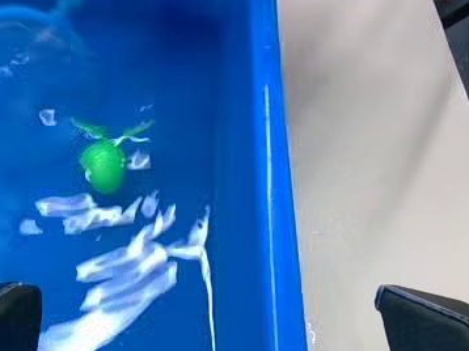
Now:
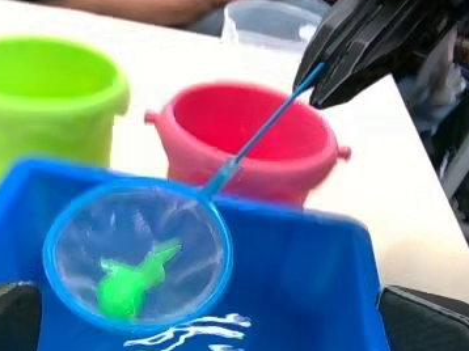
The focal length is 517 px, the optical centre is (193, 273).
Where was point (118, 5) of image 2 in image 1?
out of view
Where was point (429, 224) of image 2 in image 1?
out of view
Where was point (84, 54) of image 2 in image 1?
out of view
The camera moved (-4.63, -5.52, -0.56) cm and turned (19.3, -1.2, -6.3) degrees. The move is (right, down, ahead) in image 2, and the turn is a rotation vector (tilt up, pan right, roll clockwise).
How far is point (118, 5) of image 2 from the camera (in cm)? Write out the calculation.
Same point in image 1: out of view, so can't triangulate
Depth by eye ~ 97.8 cm
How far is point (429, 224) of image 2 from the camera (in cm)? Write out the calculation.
Same point in image 1: out of view, so can't triangulate
Depth by eye ~ 43.9 cm
